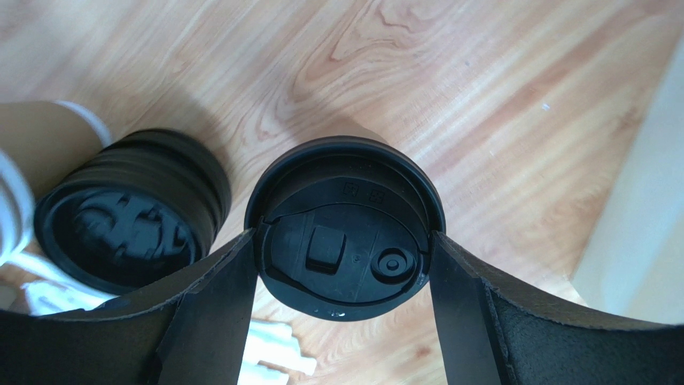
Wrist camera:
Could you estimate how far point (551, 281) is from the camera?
Roughly 31 cm.
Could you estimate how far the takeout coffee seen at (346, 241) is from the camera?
Roughly 14 cm.
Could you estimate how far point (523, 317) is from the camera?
Roughly 7 cm.
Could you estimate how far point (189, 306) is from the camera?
Roughly 8 cm.
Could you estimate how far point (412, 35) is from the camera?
Roughly 22 cm.
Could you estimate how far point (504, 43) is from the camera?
Roughly 22 cm.
